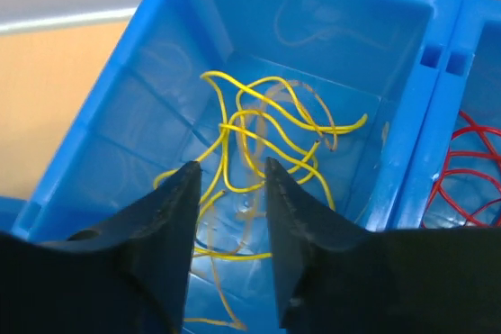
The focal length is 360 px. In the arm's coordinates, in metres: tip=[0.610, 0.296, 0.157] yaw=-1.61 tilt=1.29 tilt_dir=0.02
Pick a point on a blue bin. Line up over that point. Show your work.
Blue bin: pixel (483, 81)
Spot straight below the gripper: (267, 210)
Error right in the picture ~ 0.129 m
Error up in the picture ~ 0.055 m
Picture right, in the arm's axes = (cos(yaw), sin(yaw)) = (cos(-1.61), sin(-1.61)) = (-0.039, -0.999)
Picture up, in the arm's axes = (-sin(yaw), cos(yaw)) = (0.999, -0.039)
Move = error right * picture right + error up * picture up = 0.129 * (-0.039, -0.999) + 0.055 * (0.999, -0.039) = (0.050, -0.131) m
New position = tip + move = (0.610, 0.296) + (0.050, -0.131) = (0.660, 0.165) m
Length of the move = sqrt(0.050**2 + (-0.131)**2) = 0.140 m
Lined up before the move (within 0.02 m)? 0.140 >= 0.02, so no
